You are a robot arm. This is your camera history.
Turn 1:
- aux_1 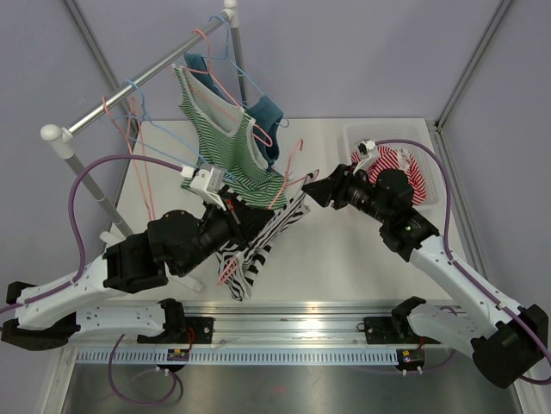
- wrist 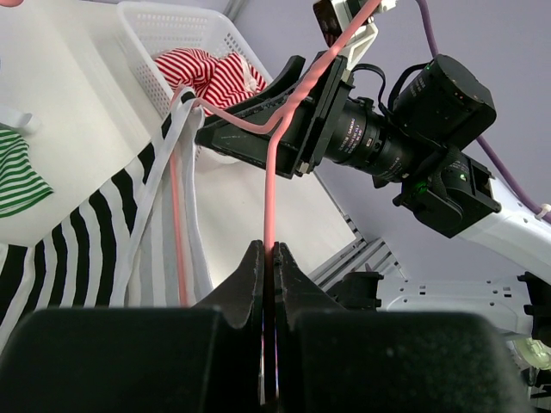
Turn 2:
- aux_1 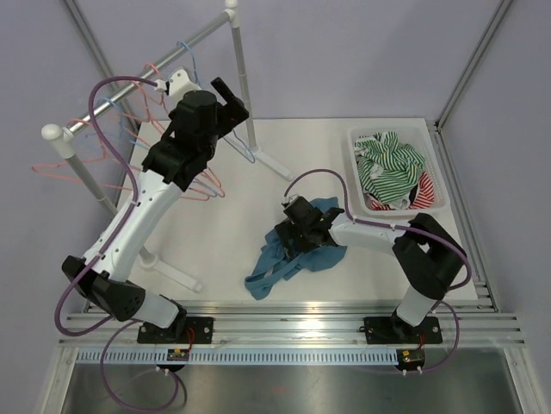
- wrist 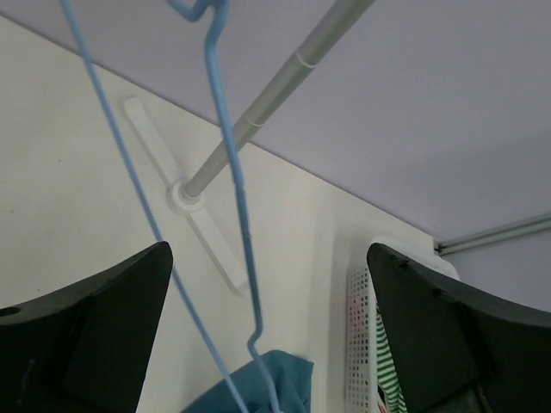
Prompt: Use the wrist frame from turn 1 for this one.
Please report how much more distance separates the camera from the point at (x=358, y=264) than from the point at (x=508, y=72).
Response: 18.3cm, approximately.

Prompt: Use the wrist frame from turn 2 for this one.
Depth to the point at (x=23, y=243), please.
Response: Roughly 41.8cm.

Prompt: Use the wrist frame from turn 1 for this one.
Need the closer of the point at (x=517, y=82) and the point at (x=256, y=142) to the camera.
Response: The closer one is the point at (x=256, y=142).

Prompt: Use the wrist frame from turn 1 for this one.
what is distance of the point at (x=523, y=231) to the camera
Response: I'd estimate 33.4cm.

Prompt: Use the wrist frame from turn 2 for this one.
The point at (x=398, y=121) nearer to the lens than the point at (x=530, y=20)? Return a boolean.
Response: False

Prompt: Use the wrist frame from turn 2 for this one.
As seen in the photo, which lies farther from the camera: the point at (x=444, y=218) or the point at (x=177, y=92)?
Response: The point at (x=444, y=218), it's more distant.

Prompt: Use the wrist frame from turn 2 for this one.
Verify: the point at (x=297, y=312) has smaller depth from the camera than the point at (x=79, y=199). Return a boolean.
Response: False

